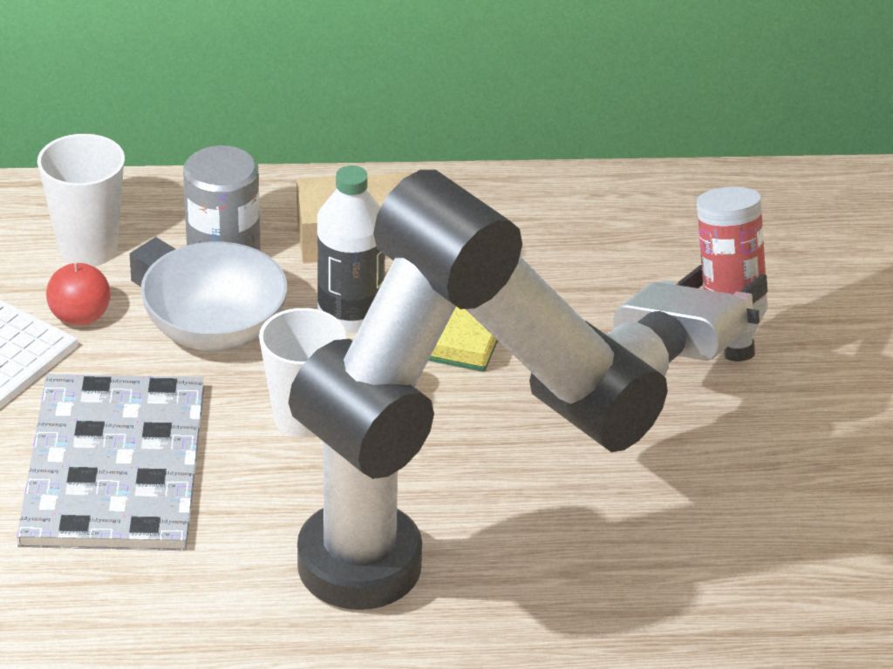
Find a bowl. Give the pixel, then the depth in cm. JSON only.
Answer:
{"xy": [214, 294], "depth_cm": 254.2}

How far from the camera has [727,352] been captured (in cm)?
248.7

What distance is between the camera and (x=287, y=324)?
238.6cm

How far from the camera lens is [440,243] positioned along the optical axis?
6.773ft

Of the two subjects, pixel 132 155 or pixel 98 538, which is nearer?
pixel 98 538

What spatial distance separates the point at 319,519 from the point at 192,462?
0.15 meters

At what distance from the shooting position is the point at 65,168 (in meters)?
2.57

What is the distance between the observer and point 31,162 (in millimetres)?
2945

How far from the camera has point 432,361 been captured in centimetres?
248.4

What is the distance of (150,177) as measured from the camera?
2.70m

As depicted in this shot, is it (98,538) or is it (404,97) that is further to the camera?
(404,97)

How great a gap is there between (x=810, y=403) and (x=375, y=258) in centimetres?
43.7

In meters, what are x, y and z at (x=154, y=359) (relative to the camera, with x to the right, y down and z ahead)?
(-0.280, 0.024, 2.477)

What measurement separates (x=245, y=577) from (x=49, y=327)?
1.244ft

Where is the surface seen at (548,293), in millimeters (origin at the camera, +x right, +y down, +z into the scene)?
(86, -34, 2172)

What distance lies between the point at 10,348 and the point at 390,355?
51.1cm

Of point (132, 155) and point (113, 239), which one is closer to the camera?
point (113, 239)

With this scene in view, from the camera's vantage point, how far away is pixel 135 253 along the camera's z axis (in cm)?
254.2

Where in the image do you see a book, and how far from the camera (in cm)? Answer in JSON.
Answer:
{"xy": [112, 462], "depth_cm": 234.5}
